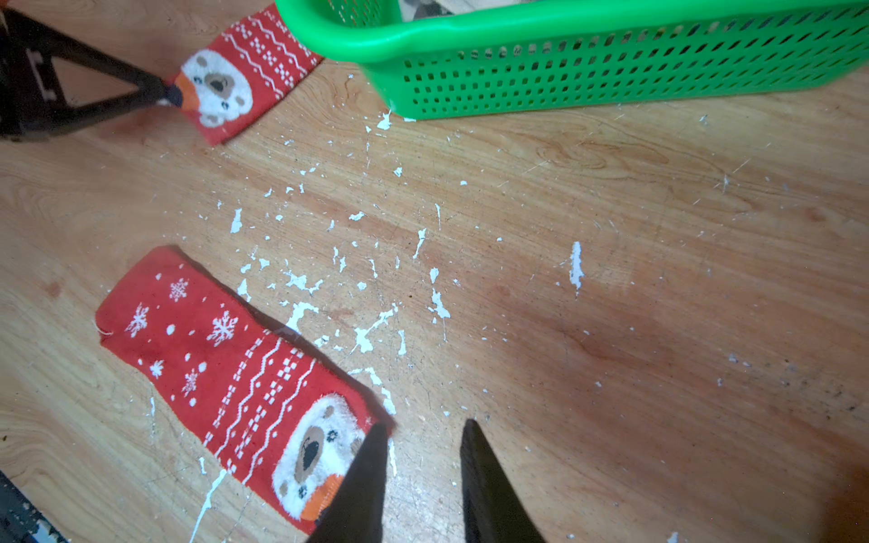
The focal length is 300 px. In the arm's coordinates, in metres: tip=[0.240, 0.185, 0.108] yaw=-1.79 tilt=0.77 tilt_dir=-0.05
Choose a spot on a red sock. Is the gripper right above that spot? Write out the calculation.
Red sock: at (279, 417)
Going straight down, the gripper lands at: (452, 403)
Error right in the picture ≈ -0.109 m
Error up in the picture ≈ -0.010 m
Picture right, in the arm's axes = (cos(yaw), sin(yaw)) = (cos(-1.79), sin(-1.79)) = (-0.217, -0.976)
Picture up, in the arm's axes = (-sin(yaw), cos(yaw)) = (0.976, -0.217)
Move = error right * picture right + error up * picture up = -0.109 * (-0.217, -0.976) + (-0.010) * (0.976, -0.217) = (0.014, 0.109) m
Goal = tip + move = (0.240, 0.185) + (0.014, 0.109) = (0.254, 0.294) m
Distance to move = sqrt(0.014^2 + 0.109^2) = 0.110 m
Lined up (within 0.02 m)? 0.110 >= 0.02, so no
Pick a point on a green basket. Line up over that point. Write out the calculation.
Green basket: at (550, 53)
Going straight down, the gripper lands at: (452, 403)
Error right in the picture ≈ 0.061 m
Error up in the picture ≈ 0.171 m
Picture right, in the arm's axes = (cos(yaw), sin(yaw)) = (cos(-1.79), sin(-1.79)) = (-0.217, -0.976)
Picture up, in the arm's axes = (-sin(yaw), cos(yaw)) = (0.976, -0.217)
Move = error right * picture right + error up * picture up = 0.061 * (-0.217, -0.976) + 0.171 * (0.976, -0.217) = (0.154, -0.097) m
Goal = tip + move = (0.240, 0.185) + (0.154, -0.097) = (0.394, 0.088) m
Distance to move = sqrt(0.154^2 + (-0.097)^2) = 0.182 m
Lined up already (within 0.02 m)? 0.182 >= 0.02, so no
